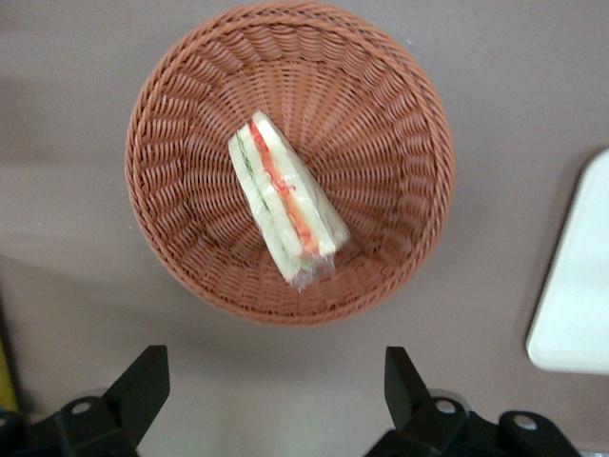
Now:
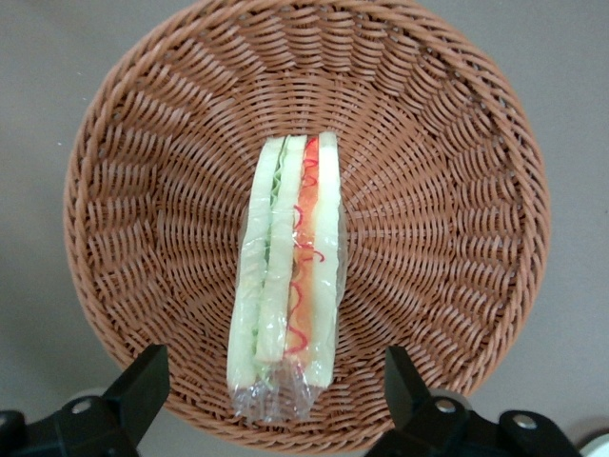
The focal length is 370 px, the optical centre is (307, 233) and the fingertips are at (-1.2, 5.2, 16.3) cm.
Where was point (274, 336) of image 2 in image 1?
[289, 242]
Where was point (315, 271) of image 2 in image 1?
[294, 197]
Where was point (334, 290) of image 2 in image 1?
[310, 201]
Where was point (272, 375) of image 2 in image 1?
[304, 263]
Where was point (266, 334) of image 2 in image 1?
[287, 244]
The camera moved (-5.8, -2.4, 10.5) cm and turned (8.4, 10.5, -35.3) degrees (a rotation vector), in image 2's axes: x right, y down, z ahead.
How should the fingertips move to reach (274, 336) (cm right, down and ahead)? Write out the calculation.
In image 1: (289, 242)
Lens distortion: small
Corrected for the turn = (289, 242) rotated by (-8.4, -10.5, 35.3) degrees = (205, 261)
Parallax in y = 261 - 336 = -75 px
Pixels from centre = 261 - 233 = 28 px
Depth = (focal length * move down - pixels from centre * move ahead) / parallax = (370 * (-2.4) - 28 * 10.5) / (-75) = (-888 - 294) / (-75) = -1182 / (-75) = 15.8 cm
Right of the camera = (x - centre x) * depth / focal length = (274 - 307) * 15.8 / 370 = -1.4 cm
Down from the camera = (y - centre y) * depth / focal length = (336 - 233) * 15.8 / 370 = 4.4 cm
Offset = (right, down, depth) - fingertips = (-1.4, 4.4, 15.8) - (-1.2, 5.2, 16.3) = (-0.2, -0.8, -0.5) cm
Between the fingers? yes
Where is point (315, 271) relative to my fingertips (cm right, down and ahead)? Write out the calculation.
In image 1: (294, 197)
Lens distortion: small
Corrected for the turn = (294, 197) rotated by (-8.4, -10.5, 35.3) degrees = (237, 227)
Parallax in x = 237 - 315 = -78 px
Pixels from centre = 237 - 307 = -70 px
Depth = (focal length * move right - pixels from centre * move ahead) / parallax = (370 * (-5.8) - (-70) * 10.5) / (-78) = (-2146 - (-735)) / (-78) = -1411 / (-78) = 18.1 cm
Right of the camera = (x - centre x) * depth / focal length = (315 - 307) * 18.1 / 370 = 0.4 cm
Down from the camera = (y - centre y) * depth / focal length = (271 - 233) * 18.1 / 370 = 1.9 cm
Offset = (right, down, depth) - fingertips = (0.4, 1.9, 18.1) - (-1.2, 5.2, 16.3) = (1.6, -3.3, 1.8) cm
Between the fingers? no
